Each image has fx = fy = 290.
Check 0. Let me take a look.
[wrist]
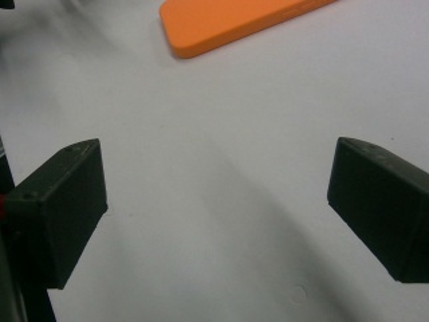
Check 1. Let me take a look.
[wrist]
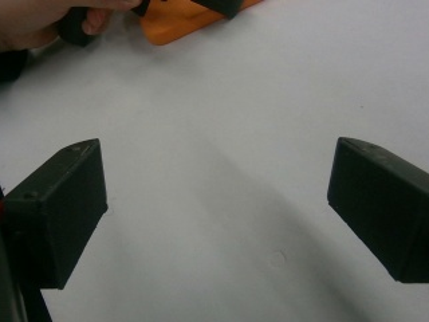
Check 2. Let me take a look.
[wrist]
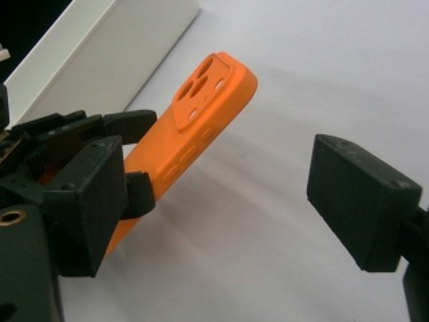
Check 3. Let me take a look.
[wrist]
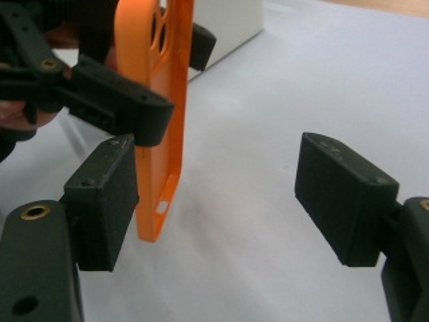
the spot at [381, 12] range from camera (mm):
368
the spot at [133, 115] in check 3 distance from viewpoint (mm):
110
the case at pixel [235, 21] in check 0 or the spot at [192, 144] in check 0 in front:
spot at [192, 144] in check 0
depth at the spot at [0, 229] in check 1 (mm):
62
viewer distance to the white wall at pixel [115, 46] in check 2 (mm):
318
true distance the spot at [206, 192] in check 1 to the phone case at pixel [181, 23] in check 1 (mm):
135
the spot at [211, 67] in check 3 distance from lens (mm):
385
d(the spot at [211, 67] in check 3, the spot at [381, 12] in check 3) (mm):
217
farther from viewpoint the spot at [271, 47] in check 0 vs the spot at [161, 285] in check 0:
spot at [271, 47] in check 0
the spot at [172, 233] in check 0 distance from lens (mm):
150
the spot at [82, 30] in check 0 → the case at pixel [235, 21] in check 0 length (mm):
165
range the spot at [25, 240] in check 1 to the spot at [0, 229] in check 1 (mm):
6
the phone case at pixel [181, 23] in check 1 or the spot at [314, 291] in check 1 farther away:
phone case at pixel [181, 23] in check 1
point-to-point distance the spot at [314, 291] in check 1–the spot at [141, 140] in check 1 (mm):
125
